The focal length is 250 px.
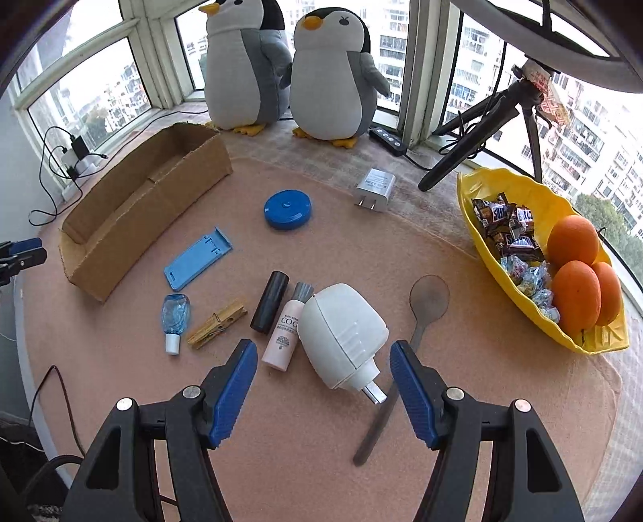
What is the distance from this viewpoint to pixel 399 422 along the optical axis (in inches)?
6.20

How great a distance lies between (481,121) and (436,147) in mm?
133

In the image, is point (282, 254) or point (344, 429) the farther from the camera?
point (282, 254)

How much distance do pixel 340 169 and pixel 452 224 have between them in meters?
0.153

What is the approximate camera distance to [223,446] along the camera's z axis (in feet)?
0.495

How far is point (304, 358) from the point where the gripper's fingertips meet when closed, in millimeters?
64

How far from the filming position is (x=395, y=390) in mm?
168

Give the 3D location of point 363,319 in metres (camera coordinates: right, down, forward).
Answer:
(0.024, 0.024, 0.146)

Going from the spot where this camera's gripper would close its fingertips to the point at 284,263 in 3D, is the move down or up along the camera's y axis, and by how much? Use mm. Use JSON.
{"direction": "up", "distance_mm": 51}

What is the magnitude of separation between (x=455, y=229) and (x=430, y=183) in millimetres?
65

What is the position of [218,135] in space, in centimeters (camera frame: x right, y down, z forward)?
(-12.8, -17.7, 24.8)

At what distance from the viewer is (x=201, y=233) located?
252 millimetres

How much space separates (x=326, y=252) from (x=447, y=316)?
4.91 inches

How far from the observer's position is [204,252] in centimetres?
23.4

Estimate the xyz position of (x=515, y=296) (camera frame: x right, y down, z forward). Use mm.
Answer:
(155, 14, 156)

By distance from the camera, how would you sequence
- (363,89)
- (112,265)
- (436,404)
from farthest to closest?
(363,89), (112,265), (436,404)

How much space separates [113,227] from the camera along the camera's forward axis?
0.185 m

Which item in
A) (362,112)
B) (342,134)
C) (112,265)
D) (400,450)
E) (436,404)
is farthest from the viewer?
(342,134)

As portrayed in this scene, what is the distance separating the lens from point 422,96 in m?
0.244

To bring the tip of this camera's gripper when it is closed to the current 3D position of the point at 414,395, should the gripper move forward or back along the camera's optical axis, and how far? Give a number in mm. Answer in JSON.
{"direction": "back", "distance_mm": 49}

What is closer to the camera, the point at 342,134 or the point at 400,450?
the point at 400,450

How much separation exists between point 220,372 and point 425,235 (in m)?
0.225

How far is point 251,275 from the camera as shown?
0.733 feet

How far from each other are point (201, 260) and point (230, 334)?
0.278 feet

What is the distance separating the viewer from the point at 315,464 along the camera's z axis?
145mm

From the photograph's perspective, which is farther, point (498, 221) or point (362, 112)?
point (362, 112)

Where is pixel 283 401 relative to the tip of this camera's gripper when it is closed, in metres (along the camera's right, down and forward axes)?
(-0.031, 0.056, 0.041)
